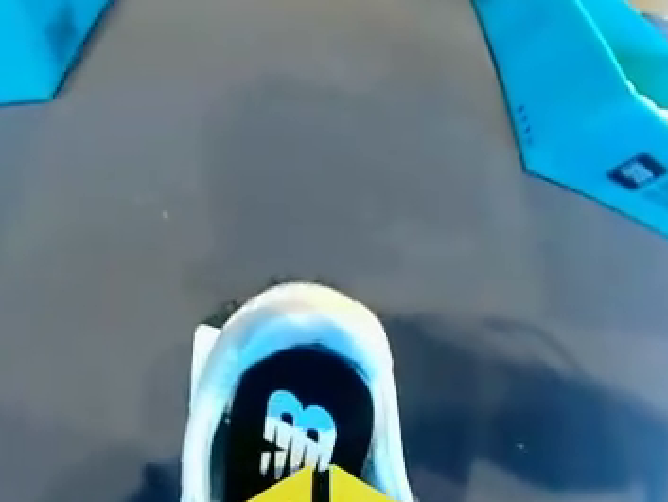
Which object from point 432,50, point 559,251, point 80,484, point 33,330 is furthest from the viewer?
point 432,50

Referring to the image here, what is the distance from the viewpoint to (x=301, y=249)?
252mm

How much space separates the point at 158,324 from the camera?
21.1 centimetres

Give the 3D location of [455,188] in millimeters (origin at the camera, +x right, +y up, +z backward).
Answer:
(96, 52, -308)

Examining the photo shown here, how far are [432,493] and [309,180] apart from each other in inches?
8.93

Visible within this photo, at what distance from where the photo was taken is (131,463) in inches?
7.06

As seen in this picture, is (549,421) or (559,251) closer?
(549,421)

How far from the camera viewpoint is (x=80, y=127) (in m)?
0.238

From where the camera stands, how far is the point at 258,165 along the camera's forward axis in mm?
264

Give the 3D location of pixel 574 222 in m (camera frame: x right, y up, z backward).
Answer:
(0.239, 0.038, -0.348)

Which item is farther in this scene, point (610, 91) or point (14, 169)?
point (610, 91)

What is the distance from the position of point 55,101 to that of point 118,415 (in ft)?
0.783

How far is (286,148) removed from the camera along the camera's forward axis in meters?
0.275

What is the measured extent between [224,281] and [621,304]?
385 millimetres

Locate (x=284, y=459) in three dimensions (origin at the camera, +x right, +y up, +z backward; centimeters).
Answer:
(-1.7, -7.3, -12.6)

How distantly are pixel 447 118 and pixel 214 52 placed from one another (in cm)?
20.5

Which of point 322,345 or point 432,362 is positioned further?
point 432,362

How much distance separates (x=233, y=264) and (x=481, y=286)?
0.179 m

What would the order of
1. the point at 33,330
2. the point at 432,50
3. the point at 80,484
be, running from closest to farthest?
the point at 80,484, the point at 33,330, the point at 432,50

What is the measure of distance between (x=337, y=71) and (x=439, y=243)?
0.168 meters

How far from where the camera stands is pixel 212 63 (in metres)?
0.286

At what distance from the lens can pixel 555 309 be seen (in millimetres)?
303

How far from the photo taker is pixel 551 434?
263mm
